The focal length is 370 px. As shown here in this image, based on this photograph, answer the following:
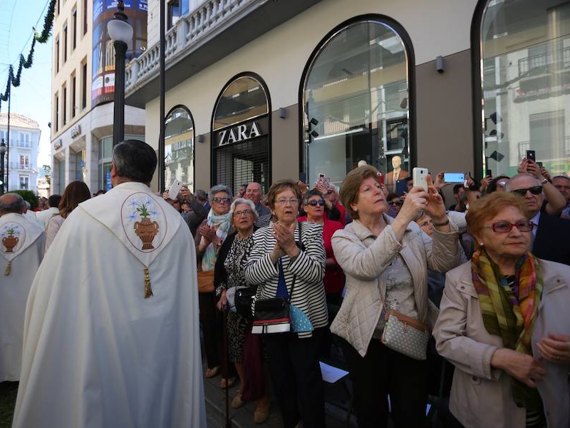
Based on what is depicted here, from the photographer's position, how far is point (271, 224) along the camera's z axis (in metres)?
3.01

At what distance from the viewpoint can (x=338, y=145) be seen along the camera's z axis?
899 centimetres

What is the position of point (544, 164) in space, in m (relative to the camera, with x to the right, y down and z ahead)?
(4.19, -0.80, 6.02)

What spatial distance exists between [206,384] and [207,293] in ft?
3.17

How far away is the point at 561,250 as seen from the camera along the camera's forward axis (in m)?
2.70

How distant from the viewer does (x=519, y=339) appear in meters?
1.83

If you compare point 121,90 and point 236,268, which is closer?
point 236,268

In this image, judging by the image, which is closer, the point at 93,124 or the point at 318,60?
the point at 318,60

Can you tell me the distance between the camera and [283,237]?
2.49 m

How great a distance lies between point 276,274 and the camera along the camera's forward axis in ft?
8.96

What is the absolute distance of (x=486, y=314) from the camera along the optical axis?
1897 millimetres

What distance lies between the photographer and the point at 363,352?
7.32 feet

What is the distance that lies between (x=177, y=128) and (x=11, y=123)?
278ft

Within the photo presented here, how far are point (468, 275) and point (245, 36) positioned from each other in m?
10.4

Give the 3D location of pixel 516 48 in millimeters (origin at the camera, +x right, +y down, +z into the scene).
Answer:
(3958, -2826, 6379)

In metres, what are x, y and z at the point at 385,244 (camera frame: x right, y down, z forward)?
(0.57, 0.17, 2.09)

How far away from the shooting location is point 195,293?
255cm

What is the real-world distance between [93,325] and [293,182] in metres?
1.91

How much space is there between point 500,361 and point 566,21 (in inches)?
258

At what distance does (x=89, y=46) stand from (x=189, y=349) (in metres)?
29.2

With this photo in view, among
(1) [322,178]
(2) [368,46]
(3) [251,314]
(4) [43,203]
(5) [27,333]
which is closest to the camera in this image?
(5) [27,333]

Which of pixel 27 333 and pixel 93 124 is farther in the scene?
pixel 93 124

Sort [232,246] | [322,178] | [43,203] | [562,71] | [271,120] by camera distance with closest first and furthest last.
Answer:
[232,246], [322,178], [562,71], [271,120], [43,203]
